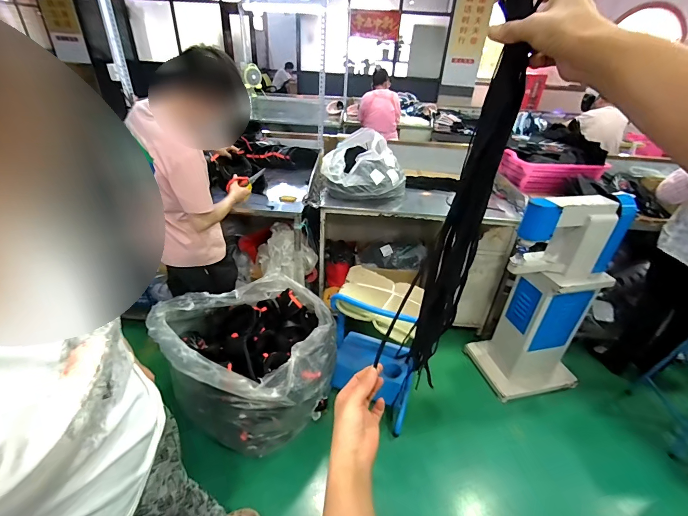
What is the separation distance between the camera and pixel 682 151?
24.7 centimetres

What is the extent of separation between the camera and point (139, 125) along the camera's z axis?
1.081 meters

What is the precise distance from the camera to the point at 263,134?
2040 mm

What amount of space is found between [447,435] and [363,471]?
130.8 centimetres

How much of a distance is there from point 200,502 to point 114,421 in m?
0.754

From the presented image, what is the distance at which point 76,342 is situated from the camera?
393 mm

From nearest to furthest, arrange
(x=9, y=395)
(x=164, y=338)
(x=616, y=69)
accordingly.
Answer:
(x=616, y=69)
(x=9, y=395)
(x=164, y=338)

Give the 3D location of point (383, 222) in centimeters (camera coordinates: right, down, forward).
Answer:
(25.2, -22.9, 214.4)

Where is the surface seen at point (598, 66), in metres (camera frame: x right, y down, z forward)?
(0.219, -0.166, 0.286)

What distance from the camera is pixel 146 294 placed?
2.023m

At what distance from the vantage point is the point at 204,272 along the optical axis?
1.346 metres

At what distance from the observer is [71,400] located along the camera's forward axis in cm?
36.0

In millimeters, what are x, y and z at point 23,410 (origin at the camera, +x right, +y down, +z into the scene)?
(-311, 148, 321)

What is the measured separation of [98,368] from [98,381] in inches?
0.57

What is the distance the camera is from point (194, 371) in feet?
3.472

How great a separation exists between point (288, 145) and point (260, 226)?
542 millimetres

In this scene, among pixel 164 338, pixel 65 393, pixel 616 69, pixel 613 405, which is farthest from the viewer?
pixel 613 405

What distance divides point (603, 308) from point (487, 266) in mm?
1010

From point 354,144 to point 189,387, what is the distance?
4.376 ft

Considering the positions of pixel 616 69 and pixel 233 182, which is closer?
pixel 616 69

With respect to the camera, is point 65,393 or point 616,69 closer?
point 616,69

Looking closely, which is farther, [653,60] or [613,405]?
[613,405]

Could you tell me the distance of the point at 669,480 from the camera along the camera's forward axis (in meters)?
1.312
